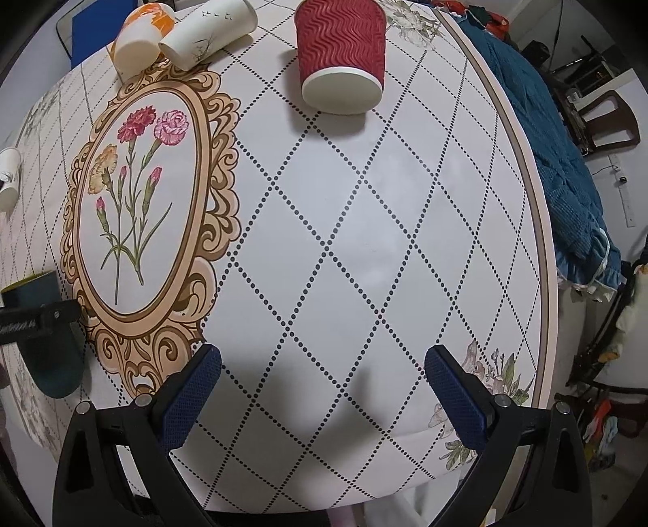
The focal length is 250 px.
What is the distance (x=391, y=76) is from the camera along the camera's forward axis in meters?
0.188

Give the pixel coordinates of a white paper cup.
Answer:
[206, 32]

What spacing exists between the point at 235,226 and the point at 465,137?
234 millimetres

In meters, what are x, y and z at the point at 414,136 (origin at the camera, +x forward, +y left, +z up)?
(0.187, -0.083, 0.124)

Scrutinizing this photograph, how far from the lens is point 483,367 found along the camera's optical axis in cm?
18.8

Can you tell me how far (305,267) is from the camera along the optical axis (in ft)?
0.573

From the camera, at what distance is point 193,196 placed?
168mm

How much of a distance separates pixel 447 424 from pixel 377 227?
192mm

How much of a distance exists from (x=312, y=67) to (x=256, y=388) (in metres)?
0.234

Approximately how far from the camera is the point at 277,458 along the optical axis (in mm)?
167

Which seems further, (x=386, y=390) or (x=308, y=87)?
(x=386, y=390)

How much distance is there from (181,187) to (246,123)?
2.94 inches

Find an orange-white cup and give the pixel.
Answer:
(141,32)

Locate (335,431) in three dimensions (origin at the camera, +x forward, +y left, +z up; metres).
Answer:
(0.173, -0.011, -0.125)

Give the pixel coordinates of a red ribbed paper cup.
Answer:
(340, 53)

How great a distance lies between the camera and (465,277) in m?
0.188

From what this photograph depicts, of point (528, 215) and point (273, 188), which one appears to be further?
point (528, 215)

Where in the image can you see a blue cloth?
(567, 161)

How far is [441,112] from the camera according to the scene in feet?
0.631

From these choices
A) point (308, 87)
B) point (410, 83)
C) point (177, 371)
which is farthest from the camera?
point (410, 83)

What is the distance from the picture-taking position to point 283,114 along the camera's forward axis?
17.6 cm
